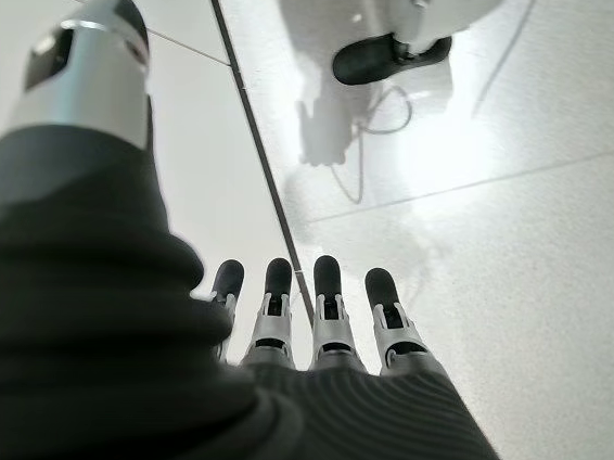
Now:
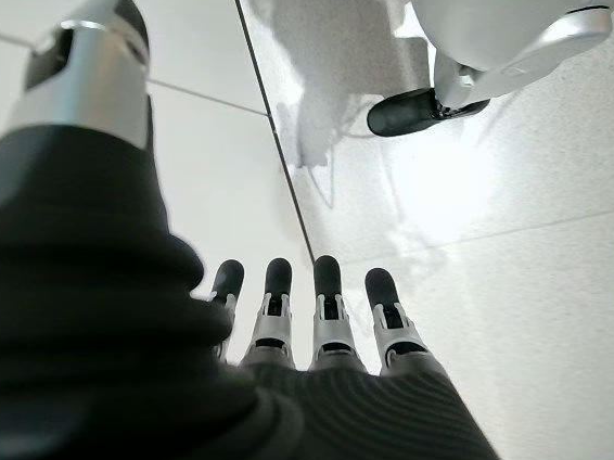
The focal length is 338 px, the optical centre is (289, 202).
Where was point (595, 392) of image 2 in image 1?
[561, 348]
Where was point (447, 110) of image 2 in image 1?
[407, 52]
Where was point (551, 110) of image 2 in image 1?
[518, 54]
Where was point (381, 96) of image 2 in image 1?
[345, 41]
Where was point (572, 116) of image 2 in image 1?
[539, 60]
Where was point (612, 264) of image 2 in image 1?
[579, 215]
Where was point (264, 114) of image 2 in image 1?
[224, 59]
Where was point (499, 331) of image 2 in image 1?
[464, 286]
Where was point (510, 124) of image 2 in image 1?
[476, 70]
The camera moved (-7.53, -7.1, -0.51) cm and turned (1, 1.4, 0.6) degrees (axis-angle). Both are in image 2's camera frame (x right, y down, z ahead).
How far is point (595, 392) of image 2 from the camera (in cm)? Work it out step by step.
In image 1: (561, 348)
Lens distortion: too large to triangulate
Estimated depth: about 57.3 cm
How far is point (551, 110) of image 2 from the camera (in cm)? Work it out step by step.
In image 1: (518, 54)
Lens distortion: too large to triangulate
Estimated depth: about 52.4 cm
